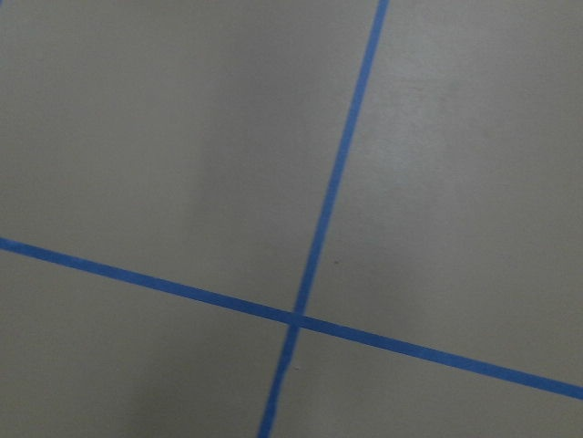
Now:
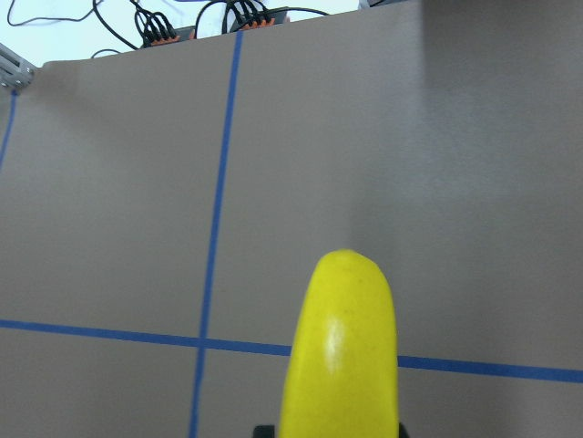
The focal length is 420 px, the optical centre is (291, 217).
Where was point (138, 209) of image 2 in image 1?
[218, 127]
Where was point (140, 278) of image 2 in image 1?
[211, 219]
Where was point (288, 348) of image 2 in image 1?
[411, 346]
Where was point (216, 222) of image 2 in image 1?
[330, 173]
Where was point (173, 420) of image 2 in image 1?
[243, 411]
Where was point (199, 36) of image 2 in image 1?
out of view
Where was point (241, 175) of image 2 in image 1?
[371, 125]
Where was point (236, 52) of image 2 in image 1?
out of view
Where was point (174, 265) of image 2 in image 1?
[264, 214]
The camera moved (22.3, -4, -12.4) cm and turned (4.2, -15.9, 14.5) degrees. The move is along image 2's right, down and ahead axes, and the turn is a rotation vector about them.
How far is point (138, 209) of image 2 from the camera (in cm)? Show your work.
In image 1: (218, 127)
Lens distortion: small
With the camera's turn undone = (218, 127) rotated by (-4.2, 15.9, -14.5) degrees = (319, 166)
Disparity in x = 319 - 138 = 181 px
Pixels from centre = 319 - 291 = 28 px
Depth = (focal length × move right - pixels from centre × move ahead) / disparity = (420 × 22.3 - 28 × (-12.4)) / 181 = (9366 - (-347.2)) / 181 = 9713.2 / 181 = 53.7 cm
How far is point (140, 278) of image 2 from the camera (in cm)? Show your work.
In image 1: (211, 219)
Lens distortion: small
With the camera's turn undone = (211, 219) rotated by (-4.2, 15.9, -14.5) degrees = (334, 255)
Disparity in x = 334 - 140 = 194 px
Pixels from centre = 334 - 291 = 43 px
Depth = (focal length × move right - pixels from centre × move ahead) / disparity = (420 × 22.3 - 43 × (-12.4)) / 194 = (9366 - (-533.2)) / 194 = 9899.2 / 194 = 51.0 cm
